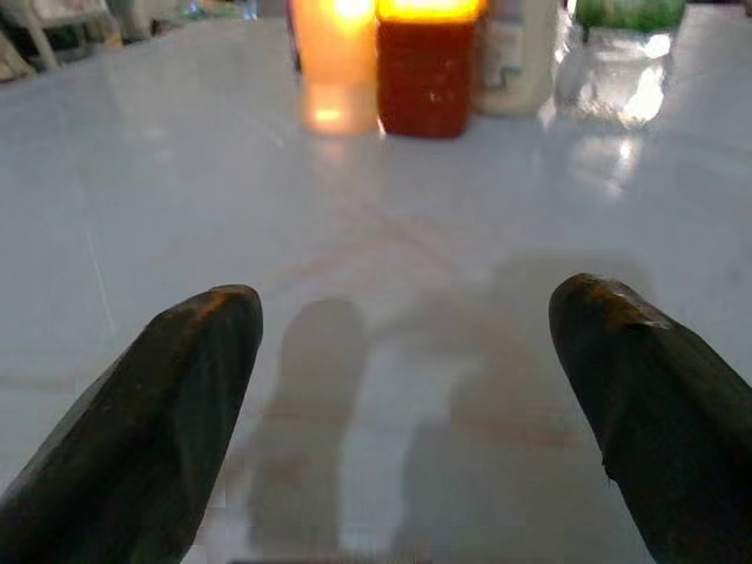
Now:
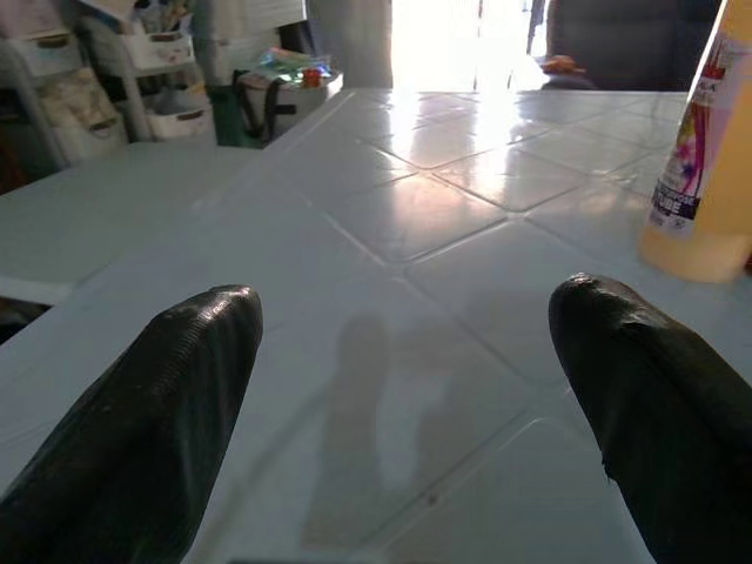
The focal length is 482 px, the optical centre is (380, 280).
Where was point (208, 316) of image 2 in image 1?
on the gripper
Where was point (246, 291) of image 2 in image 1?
on the gripper
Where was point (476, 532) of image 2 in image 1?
out of view
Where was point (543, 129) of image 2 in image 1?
hidden
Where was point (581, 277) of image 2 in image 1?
on the gripper
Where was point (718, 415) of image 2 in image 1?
on the gripper
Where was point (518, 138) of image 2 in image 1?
hidden
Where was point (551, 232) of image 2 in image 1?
[223, 100]
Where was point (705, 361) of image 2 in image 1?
on the gripper
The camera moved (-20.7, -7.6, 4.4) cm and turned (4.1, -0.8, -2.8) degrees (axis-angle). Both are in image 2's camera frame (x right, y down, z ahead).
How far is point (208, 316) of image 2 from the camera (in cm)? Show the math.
Same point in image 1: it moves with the camera, so can't triangulate
Depth ≈ 8.0 cm
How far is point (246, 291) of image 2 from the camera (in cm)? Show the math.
Same point in image 1: it moves with the camera, so can't triangulate
Depth ≈ 10.0 cm
